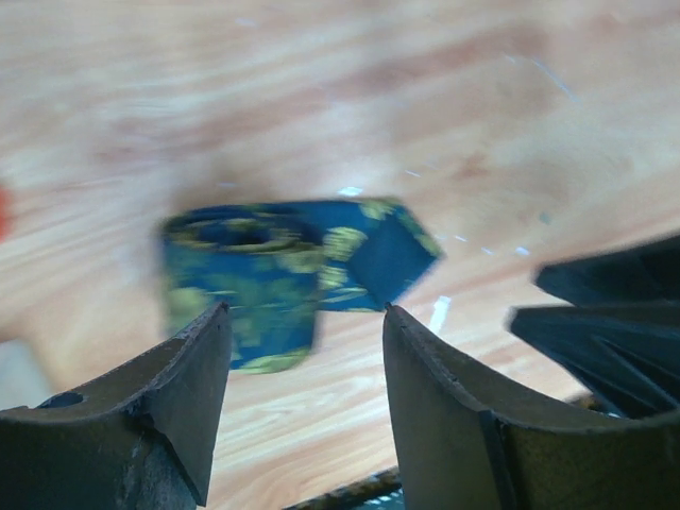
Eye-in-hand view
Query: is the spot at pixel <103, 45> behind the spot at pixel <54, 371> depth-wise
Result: no
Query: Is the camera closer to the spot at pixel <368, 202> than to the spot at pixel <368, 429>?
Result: yes
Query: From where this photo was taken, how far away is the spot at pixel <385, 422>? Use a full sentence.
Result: The distance from the camera to the spot at pixel <385, 422> comes out to 327 mm.
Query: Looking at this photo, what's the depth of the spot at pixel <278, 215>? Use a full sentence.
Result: Relative to the camera, the spot at pixel <278, 215> sits at a depth of 258 mm.
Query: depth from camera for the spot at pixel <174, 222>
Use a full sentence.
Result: In this image, the depth of the spot at pixel <174, 222> is roughly 247 mm.
